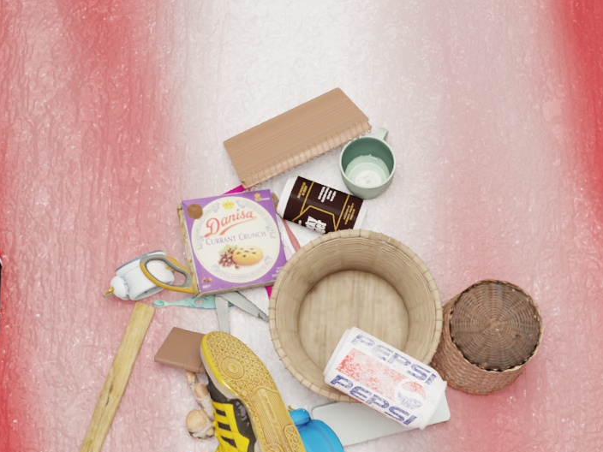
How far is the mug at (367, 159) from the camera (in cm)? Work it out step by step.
Edge pixels: (373, 128), (373, 198)
Actual span ≈ 10.7 cm
Span in the image = 198 − 128 = 70 px
Focal length ≈ 790 px
Depth = focal length × actual span ÷ span in the image = 790 × 10.7 ÷ 70 = 120.8 cm
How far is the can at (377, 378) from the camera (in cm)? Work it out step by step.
Edge pixels: (333, 351), (438, 407)
Actual span ≈ 14.5 cm
Span in the image = √((438 − 333)² + (407 − 351)²) = 119 px
Depth = focal length × actual span ÷ span in the image = 790 × 14.5 ÷ 119 = 96.3 cm
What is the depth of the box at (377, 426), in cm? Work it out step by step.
Edge pixels: (311, 417), (449, 410)
Actual span ≈ 20.3 cm
Span in the image = √((449 − 311)² + (417 − 410)²) = 138 px
Depth = focal length × actual span ÷ span in the image = 790 × 20.3 ÷ 138 = 116.2 cm
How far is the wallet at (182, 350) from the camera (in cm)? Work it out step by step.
Edge pixels: (154, 358), (201, 358)
Actual span ≈ 7.2 cm
Span in the image = 201 − 154 = 47 px
Depth = focal length × actual span ÷ span in the image = 790 × 7.2 ÷ 47 = 121.0 cm
